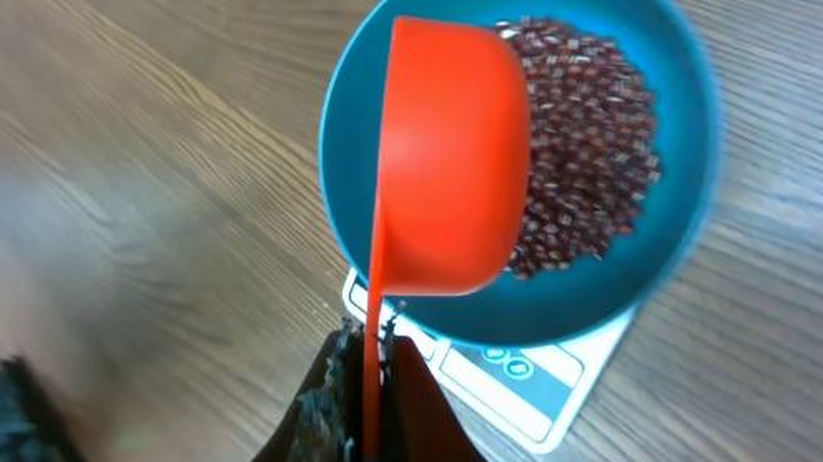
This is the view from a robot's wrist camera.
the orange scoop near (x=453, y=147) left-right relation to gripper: right
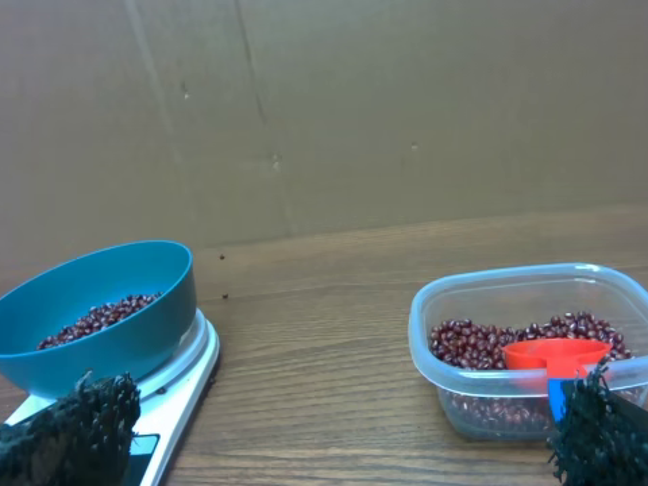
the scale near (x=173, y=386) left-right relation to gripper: left
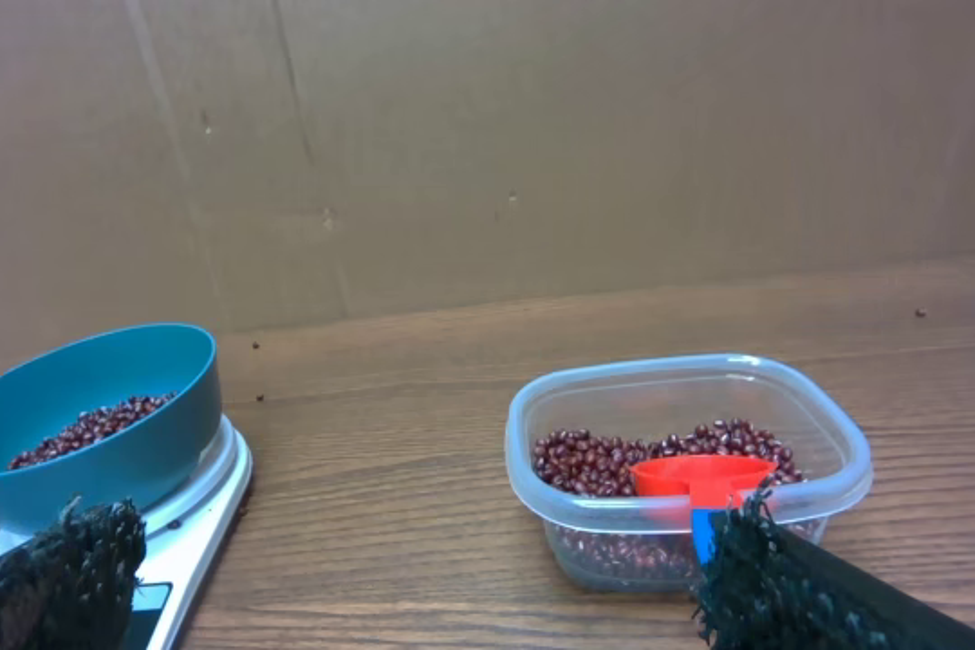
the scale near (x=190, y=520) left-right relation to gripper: left
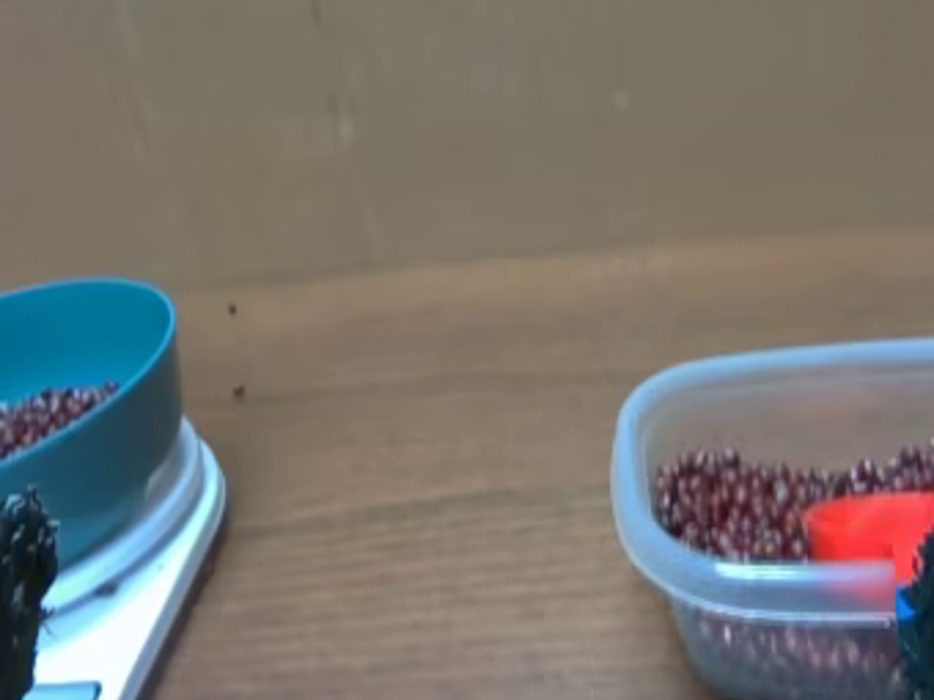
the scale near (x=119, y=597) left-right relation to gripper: left
